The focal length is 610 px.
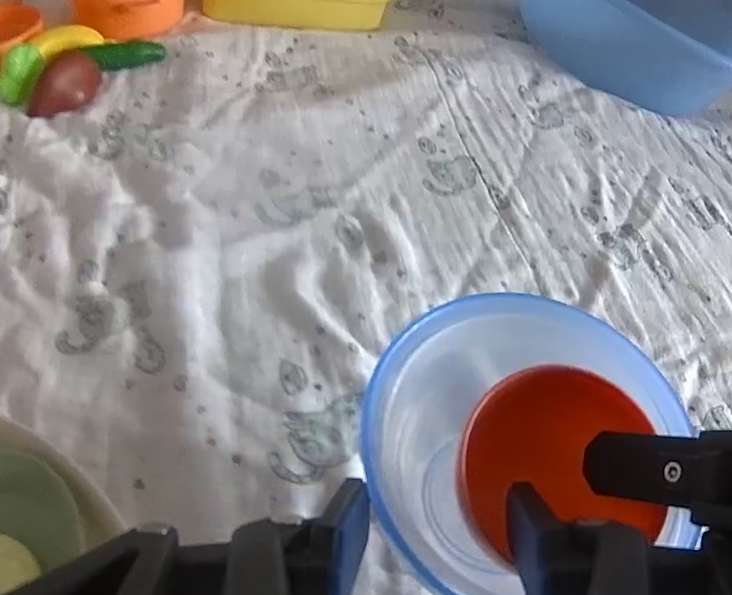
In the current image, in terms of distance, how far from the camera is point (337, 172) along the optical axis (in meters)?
0.333

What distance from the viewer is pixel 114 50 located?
1.176 feet

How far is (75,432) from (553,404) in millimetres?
170

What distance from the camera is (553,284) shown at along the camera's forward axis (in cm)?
30.7

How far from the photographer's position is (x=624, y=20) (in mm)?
391

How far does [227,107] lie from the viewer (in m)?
0.351

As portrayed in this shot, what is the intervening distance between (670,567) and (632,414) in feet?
0.261

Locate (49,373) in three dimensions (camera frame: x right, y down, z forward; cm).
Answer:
(-12.8, 2.8, 22.0)

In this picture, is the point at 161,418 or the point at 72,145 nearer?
the point at 161,418

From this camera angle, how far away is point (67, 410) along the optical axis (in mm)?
212

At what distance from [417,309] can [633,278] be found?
0.456 ft

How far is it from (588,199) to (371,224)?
15.2cm

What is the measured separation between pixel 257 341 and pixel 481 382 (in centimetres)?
11.3

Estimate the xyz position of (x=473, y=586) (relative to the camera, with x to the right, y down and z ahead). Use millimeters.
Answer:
(25, 69, 132)

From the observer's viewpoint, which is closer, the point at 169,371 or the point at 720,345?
the point at 169,371

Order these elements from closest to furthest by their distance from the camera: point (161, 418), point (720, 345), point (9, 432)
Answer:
point (9, 432), point (161, 418), point (720, 345)

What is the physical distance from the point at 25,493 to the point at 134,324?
88 millimetres

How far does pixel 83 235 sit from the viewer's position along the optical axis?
27.0cm

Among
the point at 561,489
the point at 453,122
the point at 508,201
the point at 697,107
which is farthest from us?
the point at 697,107

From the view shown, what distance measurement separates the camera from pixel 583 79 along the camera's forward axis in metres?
0.469

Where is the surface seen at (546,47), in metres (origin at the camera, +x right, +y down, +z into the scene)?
(0.151, -0.220, 0.482)

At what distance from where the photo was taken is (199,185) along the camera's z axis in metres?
0.303

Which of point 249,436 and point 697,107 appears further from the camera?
point 697,107
